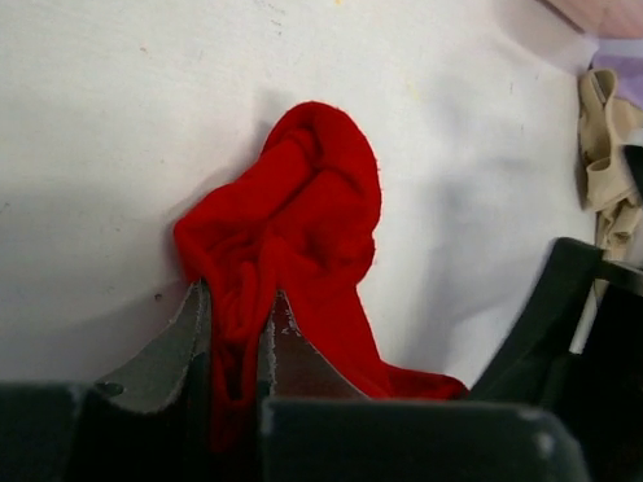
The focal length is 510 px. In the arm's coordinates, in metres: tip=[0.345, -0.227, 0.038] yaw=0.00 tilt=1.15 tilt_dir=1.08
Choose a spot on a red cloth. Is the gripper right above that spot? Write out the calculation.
Red cloth: at (289, 227)
Where the gripper would land: (191, 294)
Error right in the picture ≈ 0.023 m
Error up in the picture ≈ 0.023 m
Picture right, in the arm's axes = (cos(yaw), sin(yaw)) = (cos(0.00), sin(0.00)) = (1.000, 0.000)
Picture up, in the arm's axes = (-sin(yaw), cos(yaw)) = (0.000, 1.000)
Move = error right · picture right + error up · picture up = 0.023 · (1.000, 0.000) + 0.023 · (0.000, 1.000) = (0.023, 0.023) m
New position = tip + move = (0.345, -0.227) + (0.023, 0.023) = (0.368, -0.204) m
Distance to move = √(0.023² + 0.023²) = 0.033 m
Lined up (within 0.02 m)? 0.033 ≥ 0.02, so no
